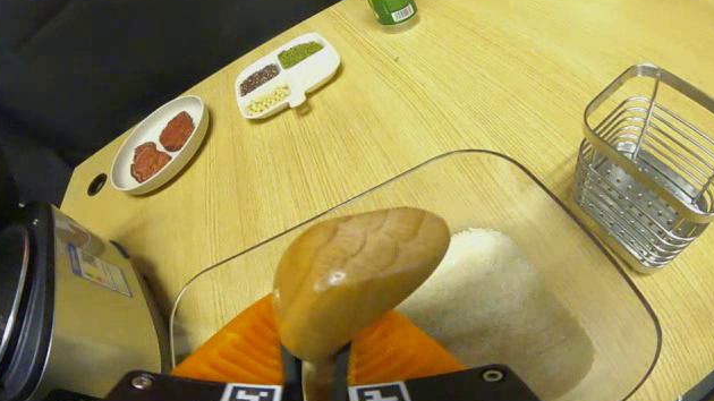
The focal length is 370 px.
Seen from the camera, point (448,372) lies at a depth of nine centimetres.
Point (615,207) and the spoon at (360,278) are eighteen centimetres apart.
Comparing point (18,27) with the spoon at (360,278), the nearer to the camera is the spoon at (360,278).
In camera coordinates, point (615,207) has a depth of eighteen centimetres.
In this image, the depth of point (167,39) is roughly fifty-seven centimetres.
